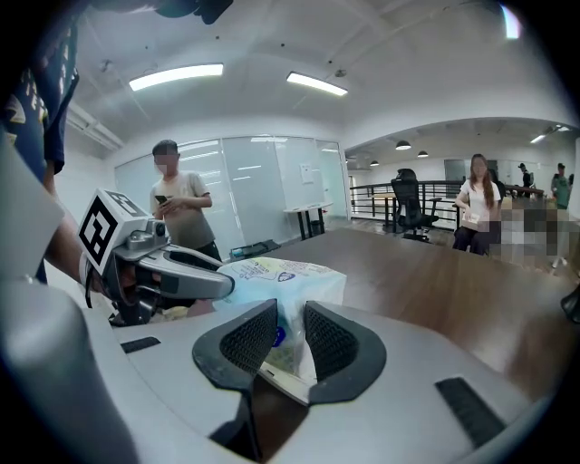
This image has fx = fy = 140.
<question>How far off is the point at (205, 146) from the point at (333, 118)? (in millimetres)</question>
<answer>3462 millimetres</answer>
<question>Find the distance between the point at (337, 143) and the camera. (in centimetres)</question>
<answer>343.0 centimetres</answer>
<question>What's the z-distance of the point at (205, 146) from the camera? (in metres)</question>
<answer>2.011 metres</answer>
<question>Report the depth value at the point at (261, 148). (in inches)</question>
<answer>98.7 inches</answer>
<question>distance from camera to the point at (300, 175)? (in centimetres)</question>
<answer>303.8 centimetres</answer>
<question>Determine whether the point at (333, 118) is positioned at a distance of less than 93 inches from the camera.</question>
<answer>no</answer>
